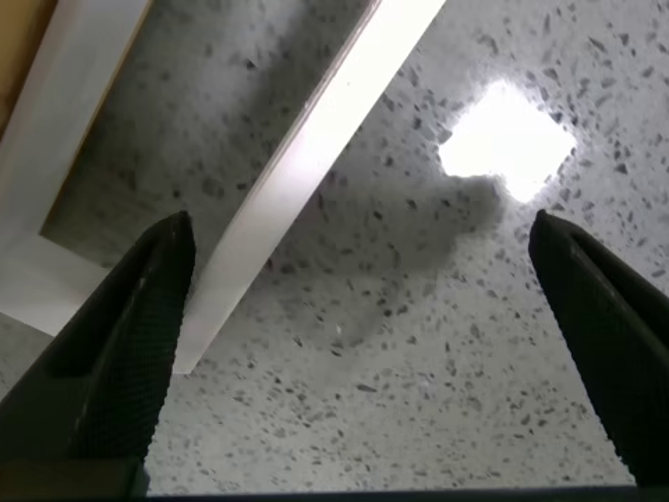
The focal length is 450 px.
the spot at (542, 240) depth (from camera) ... 11.2 centimeters
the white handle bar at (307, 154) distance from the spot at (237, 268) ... 3.5 centimeters
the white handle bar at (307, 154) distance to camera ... 10.9 centimeters
